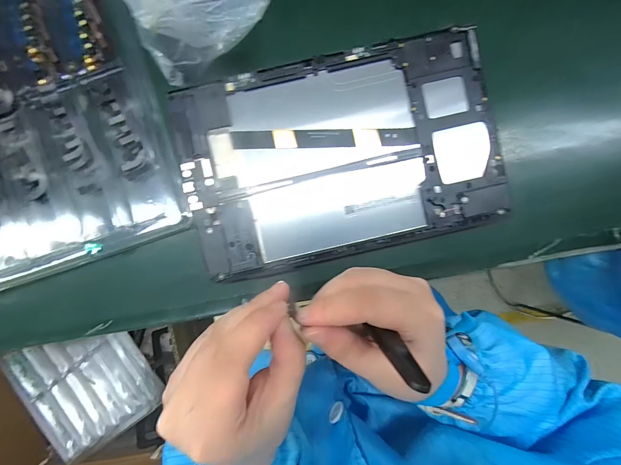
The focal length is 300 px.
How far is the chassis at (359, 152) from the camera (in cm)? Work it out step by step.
Endpoints: (183, 191), (493, 120)
Physical span ≈ 25.0 cm
Apparent span = √((493 − 183)² + (191 − 120)²) = 318 px
Distance from the camera = focal length × physical span / apparent span = 300 × 25.0 / 318 = 23.6 cm
